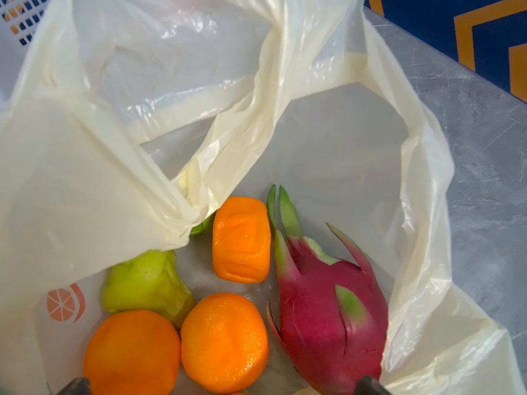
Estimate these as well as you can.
If I put my fingers on the right side of the orange seen at (x=223, y=331), from the camera's view, are they between the orange seen at (x=223, y=331) and the pink dragon fruit seen at (x=330, y=333)?
Yes
Answer true or false: the orange seen at (x=223, y=331) is to the left of the pink dragon fruit seen at (x=330, y=333).
True
